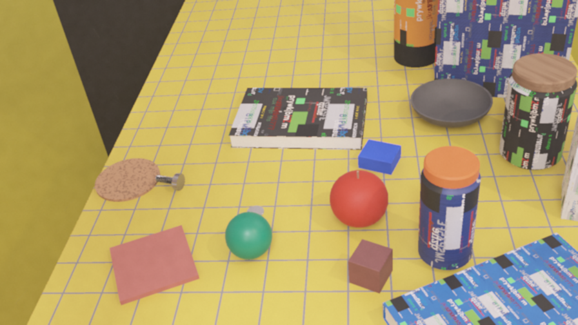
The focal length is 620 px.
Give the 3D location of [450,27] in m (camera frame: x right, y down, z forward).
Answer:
(0.238, -0.199, 0.918)

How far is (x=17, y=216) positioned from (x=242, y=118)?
1.379m

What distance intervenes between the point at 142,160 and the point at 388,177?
0.361 meters

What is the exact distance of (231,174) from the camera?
882 millimetres

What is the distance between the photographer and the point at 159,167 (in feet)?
2.993

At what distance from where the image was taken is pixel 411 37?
1.028 metres

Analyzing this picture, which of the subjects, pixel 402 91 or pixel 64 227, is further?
pixel 64 227

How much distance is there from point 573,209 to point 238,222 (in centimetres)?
39.5

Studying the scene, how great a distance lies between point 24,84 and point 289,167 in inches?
87.46

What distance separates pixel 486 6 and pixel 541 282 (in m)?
0.419

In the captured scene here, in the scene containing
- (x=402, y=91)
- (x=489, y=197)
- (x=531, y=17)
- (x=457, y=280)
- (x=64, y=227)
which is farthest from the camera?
(x=64, y=227)

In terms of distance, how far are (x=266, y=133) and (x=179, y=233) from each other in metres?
0.211

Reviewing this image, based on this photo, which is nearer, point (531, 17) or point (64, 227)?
point (531, 17)

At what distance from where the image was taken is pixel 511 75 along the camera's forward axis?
793mm

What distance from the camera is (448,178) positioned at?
24.47 inches

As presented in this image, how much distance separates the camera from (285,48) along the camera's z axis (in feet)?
3.811

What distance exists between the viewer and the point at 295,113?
94.6cm

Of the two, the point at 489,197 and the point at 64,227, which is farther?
the point at 64,227

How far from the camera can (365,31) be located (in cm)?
118.2

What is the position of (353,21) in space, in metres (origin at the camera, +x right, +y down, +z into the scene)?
(0.126, -0.276, 1.222)

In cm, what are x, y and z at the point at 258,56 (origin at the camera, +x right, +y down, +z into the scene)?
(-5.6, -19.6, 114.8)

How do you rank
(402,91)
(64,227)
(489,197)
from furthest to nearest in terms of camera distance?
(64,227) > (402,91) > (489,197)

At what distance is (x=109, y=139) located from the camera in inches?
73.69
